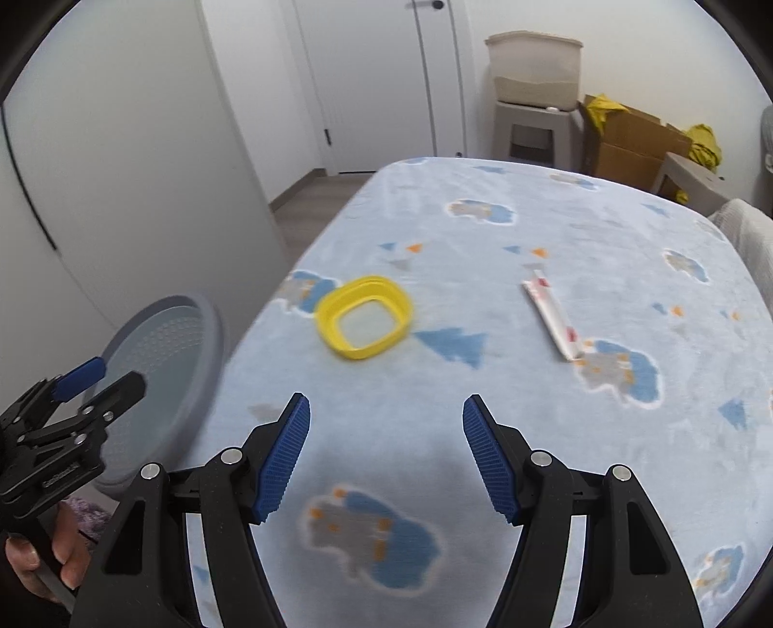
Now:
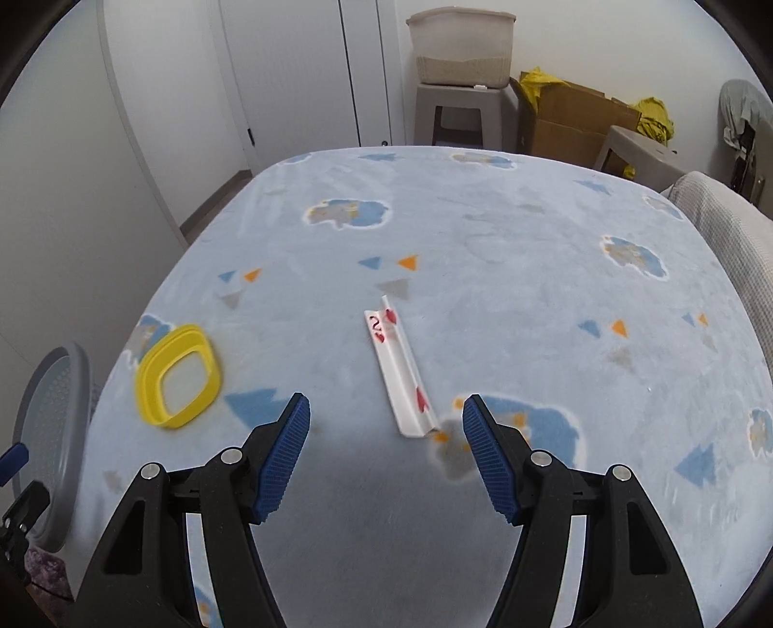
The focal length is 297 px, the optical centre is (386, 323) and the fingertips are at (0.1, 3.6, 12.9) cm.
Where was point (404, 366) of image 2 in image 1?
[557, 316]
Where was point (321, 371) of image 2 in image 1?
[496, 317]
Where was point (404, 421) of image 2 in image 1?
[564, 348]
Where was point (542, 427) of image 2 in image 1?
[637, 363]
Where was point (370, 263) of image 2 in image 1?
[512, 249]
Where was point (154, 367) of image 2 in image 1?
[333, 309]
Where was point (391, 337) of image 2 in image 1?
[544, 298]
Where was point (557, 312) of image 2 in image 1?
[638, 296]
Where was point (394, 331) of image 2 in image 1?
[547, 293]
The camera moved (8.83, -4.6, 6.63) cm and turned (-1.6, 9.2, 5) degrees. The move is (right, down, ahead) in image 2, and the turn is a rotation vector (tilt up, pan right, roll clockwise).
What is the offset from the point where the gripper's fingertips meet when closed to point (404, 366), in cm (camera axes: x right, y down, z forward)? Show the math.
In image 1: (557, 316)
Lens distortion: too large to triangulate
Depth by eye ≈ 15.7 cm
Right of the camera = (x - centre x) * depth / focal length = (404 - 386) * 15.7 / 297 = 1.0 cm
Down from the camera = (y - centre y) * depth / focal length = (366 - 323) * 15.7 / 297 = 2.3 cm
Offset = (right, down, depth) - fingertips = (1.0, 2.3, 15.7) - (0.1, 3.6, 12.9) = (0.9, -1.3, 2.8) cm
Would closing now pinch that exact spot? no
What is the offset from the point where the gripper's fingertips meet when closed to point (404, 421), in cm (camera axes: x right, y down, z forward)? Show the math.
In image 1: (564, 348)
Lens distortion: too large to triangulate
Depth by eye ≈ 14.0 cm
Right of the camera ≈ 0.9 cm
Down from the camera ≈ 4.8 cm
Offset = (right, down, depth) - fingertips = (0.9, 4.8, 14.0) - (0.1, 3.6, 12.9) = (0.8, 1.2, 1.1) cm
Would closing now pinch that exact spot? maybe
